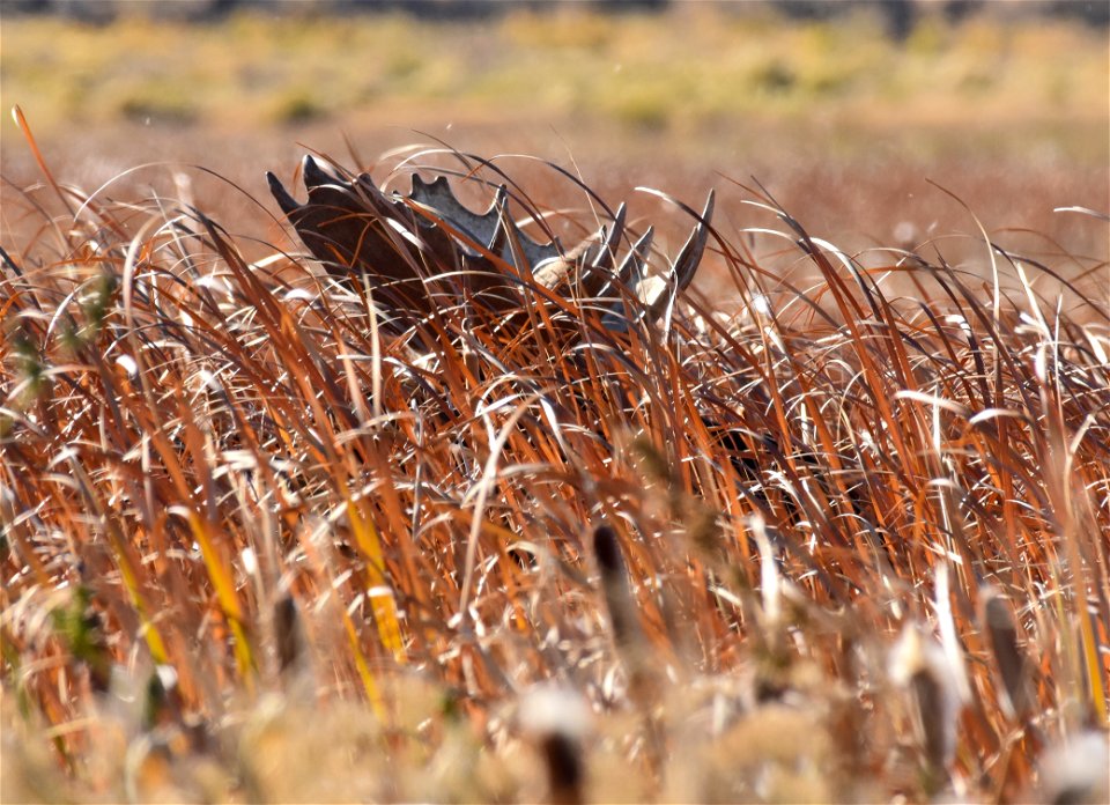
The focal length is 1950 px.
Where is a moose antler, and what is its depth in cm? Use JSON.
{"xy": [471, 246], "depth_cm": 338.7}
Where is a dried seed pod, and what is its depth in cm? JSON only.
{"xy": [1007, 651], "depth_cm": 247.9}
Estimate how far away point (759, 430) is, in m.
3.42
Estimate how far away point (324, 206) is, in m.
3.56
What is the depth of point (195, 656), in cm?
266.0
